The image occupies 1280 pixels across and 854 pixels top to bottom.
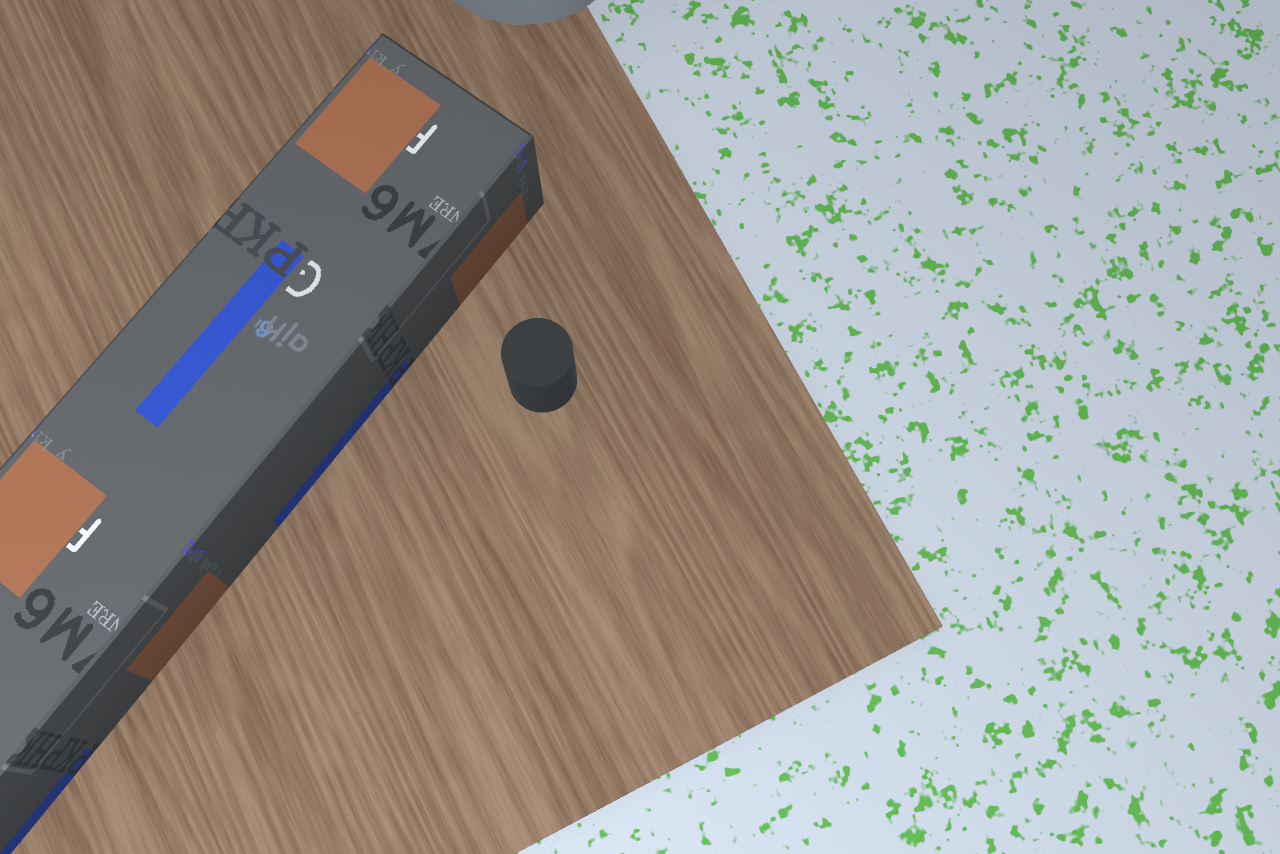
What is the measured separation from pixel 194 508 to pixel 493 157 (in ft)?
0.334

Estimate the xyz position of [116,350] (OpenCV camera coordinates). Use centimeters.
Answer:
(-11.4, -1.7, 33.9)

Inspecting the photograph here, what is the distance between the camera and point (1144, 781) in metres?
0.353

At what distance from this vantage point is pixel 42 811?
348 mm

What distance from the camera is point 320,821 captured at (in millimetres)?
349

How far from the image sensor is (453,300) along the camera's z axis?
1.232 ft

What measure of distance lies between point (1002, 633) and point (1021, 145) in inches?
4.93

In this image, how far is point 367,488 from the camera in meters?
0.370

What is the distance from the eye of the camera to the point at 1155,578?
0.366m

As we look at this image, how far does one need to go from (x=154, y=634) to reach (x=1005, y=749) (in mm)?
193

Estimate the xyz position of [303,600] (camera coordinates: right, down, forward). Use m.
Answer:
(-0.079, 0.041, 0.363)

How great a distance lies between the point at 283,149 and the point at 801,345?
13.1 centimetres

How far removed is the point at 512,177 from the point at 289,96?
0.255 ft

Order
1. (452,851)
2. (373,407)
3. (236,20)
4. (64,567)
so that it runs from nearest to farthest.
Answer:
(64,567)
(452,851)
(373,407)
(236,20)

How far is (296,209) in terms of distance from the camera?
0.348 metres

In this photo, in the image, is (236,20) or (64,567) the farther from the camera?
(236,20)

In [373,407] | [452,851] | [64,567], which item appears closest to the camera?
[64,567]

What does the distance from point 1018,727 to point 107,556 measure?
0.205 metres

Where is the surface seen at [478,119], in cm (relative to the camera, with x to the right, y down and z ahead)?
(-3.7, -7.0, 35.4)

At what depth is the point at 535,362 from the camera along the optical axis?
35.6cm

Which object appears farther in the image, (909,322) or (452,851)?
(909,322)

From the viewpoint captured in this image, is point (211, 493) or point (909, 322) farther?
point (909, 322)

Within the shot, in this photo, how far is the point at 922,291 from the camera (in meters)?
0.385
